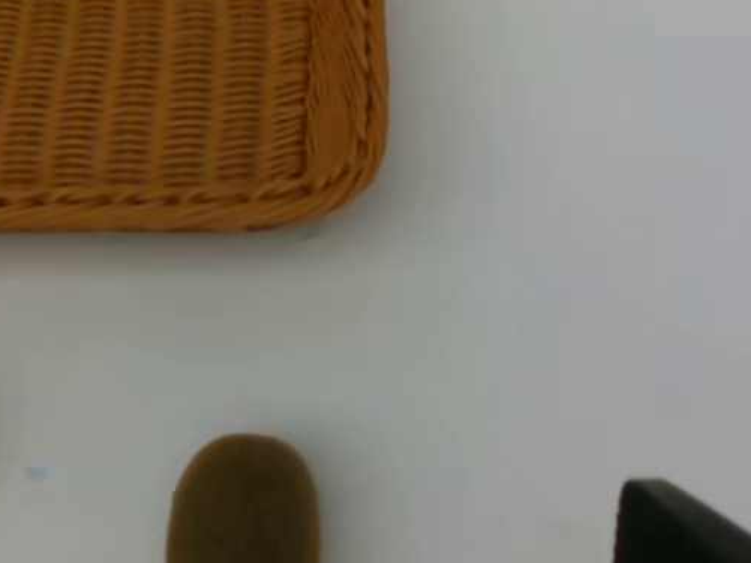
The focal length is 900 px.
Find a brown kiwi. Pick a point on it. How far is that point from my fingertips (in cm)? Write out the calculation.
Where the fingertips would meet: pixel (305, 538), depth ≈ 12.0 cm
Brown kiwi: pixel (243, 532), depth ≈ 30.6 cm
Forward = object depth - fingertip depth = 30.6 - 12.0 = 18.6 cm
Right of the fingertips ≈ -1.4 cm
Down from the fingertips ≈ 4.6 cm
Total distance = sqrt(forward^2 + right^2 + down^2) = sqrt(18.6^2 + (-1.4)^2 + 4.6^2) = 19.2 cm
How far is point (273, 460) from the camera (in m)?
0.323
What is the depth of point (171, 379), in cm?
38.0
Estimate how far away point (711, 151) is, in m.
0.402
